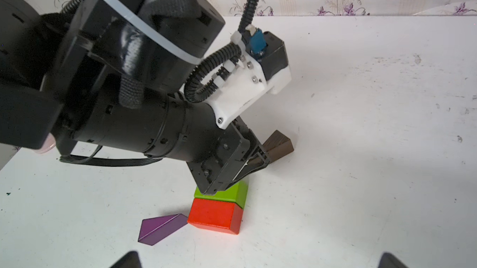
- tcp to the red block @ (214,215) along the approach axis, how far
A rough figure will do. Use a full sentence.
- Along the gripper's pointing direction, the red block @ (214,215) lies ahead of the fingertips by 15 centimetres.
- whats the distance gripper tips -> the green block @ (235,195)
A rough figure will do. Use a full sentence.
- The gap between the jaw tips and the green block @ (235,195) is about 20 centimetres.
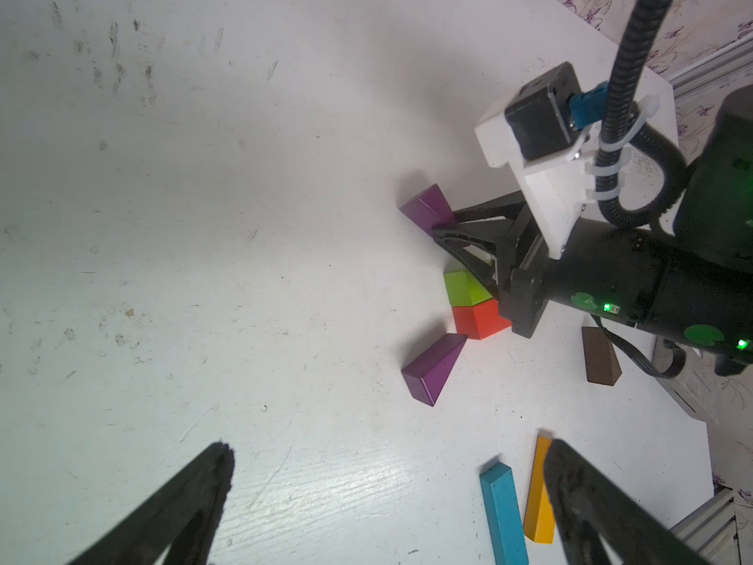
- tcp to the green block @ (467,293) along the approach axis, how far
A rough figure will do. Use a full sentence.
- Along the gripper's pointing direction, the green block @ (467,293) lies ahead of the fingertips by 18 centimetres.
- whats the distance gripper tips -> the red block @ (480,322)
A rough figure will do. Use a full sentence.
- The gap between the jaw tips and the red block @ (480,322) is about 20 centimetres.
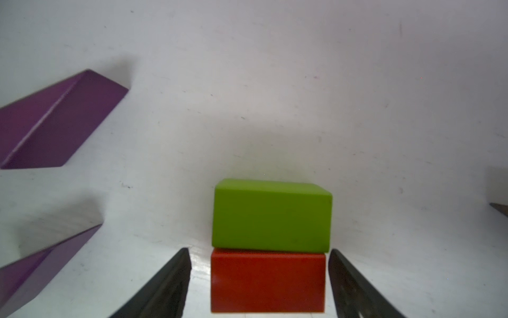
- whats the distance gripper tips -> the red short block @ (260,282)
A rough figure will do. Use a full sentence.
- The gap between the jaw tips and the red short block @ (260,282) is about 1 centimetre.
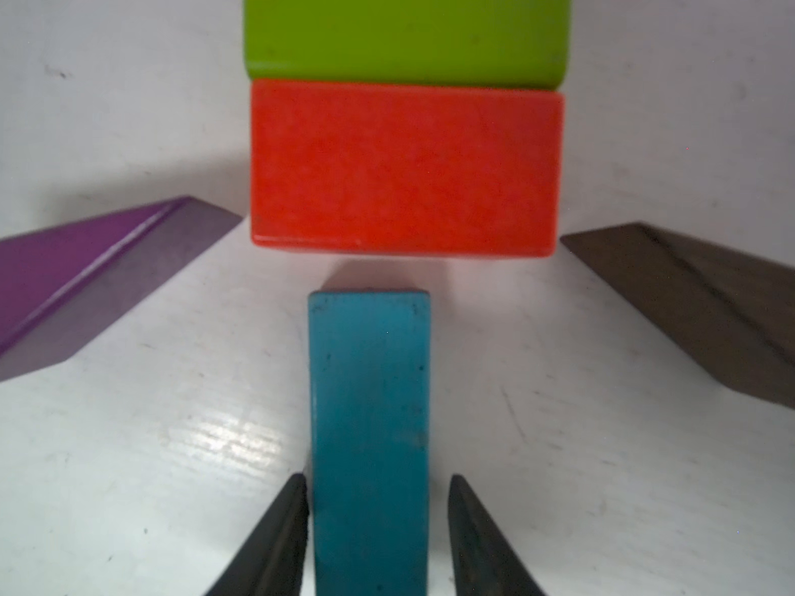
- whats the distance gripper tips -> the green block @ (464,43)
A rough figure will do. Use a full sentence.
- The gap between the jaw tips and the green block @ (464,43) is about 10 centimetres.
